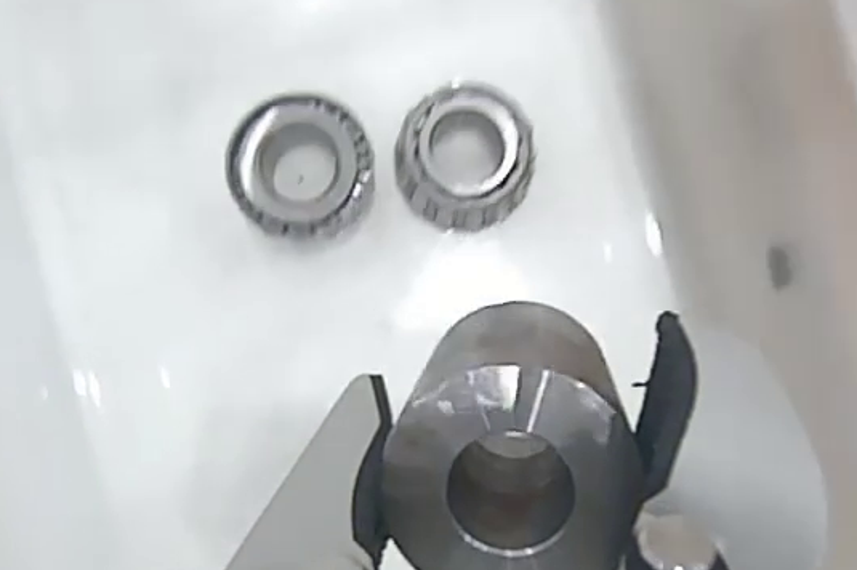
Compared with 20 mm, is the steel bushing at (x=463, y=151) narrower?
No
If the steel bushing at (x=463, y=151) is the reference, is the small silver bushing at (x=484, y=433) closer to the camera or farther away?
Closer
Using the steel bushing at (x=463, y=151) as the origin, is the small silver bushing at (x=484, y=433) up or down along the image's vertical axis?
Down
